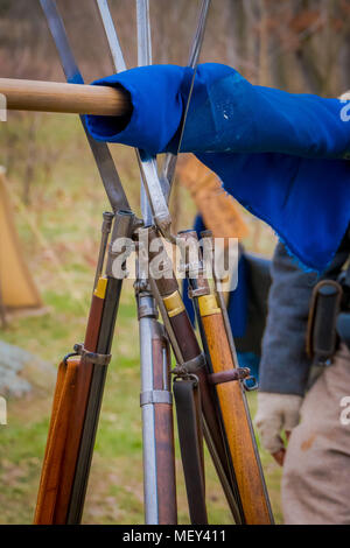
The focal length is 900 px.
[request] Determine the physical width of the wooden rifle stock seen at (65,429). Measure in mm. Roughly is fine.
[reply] 38 mm
